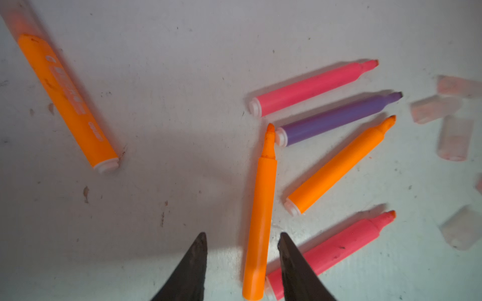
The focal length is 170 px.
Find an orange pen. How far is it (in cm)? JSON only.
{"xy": [260, 208], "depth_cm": 12.3}
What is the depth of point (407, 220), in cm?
15.1
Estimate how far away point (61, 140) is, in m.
0.121
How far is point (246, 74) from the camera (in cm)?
14.0
